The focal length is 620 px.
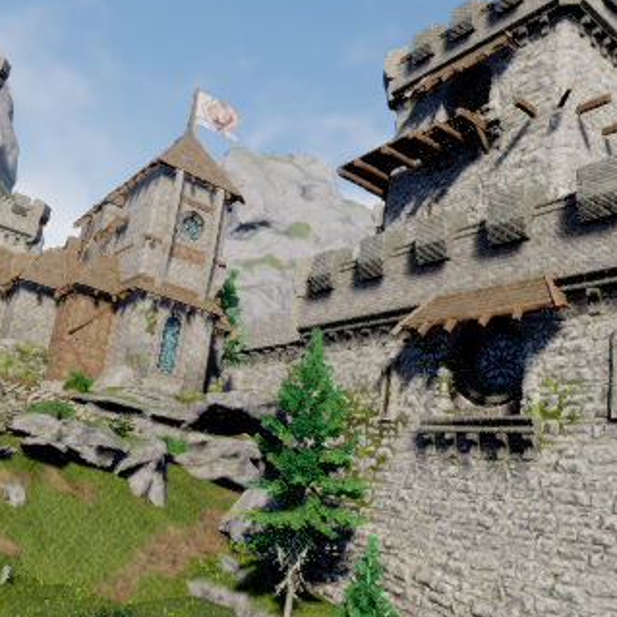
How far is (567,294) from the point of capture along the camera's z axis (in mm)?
21041

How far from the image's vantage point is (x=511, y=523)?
2000 centimetres

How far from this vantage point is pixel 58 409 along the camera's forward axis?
1040 inches

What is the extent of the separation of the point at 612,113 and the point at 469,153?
21.4 ft

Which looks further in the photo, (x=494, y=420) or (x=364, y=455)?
(x=364, y=455)

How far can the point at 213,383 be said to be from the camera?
45.1 metres

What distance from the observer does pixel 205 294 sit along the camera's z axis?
4247 cm

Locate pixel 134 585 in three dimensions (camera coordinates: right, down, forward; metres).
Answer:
(-6.75, 10.78, 22.63)

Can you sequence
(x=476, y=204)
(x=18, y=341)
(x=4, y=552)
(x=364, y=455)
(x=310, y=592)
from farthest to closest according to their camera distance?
(x=18, y=341)
(x=476, y=204)
(x=364, y=455)
(x=310, y=592)
(x=4, y=552)

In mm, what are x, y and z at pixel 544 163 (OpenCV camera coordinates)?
(10024, -6243, 30005)

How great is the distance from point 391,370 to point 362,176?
1656 centimetres

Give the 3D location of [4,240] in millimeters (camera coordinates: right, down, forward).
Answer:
(-27790, -6223, 53218)

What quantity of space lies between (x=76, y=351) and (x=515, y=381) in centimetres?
2716

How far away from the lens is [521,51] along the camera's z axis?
108ft

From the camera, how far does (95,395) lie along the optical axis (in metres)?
35.1

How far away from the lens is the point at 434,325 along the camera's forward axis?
80.6 ft

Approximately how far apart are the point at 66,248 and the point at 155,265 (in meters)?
32.7

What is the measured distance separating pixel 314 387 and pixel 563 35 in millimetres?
20446

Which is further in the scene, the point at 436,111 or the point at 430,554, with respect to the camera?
the point at 436,111

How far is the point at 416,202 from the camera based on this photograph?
35148 millimetres

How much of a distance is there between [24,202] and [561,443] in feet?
165

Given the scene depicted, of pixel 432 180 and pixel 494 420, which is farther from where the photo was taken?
pixel 432 180

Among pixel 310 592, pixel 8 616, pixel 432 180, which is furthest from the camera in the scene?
pixel 432 180
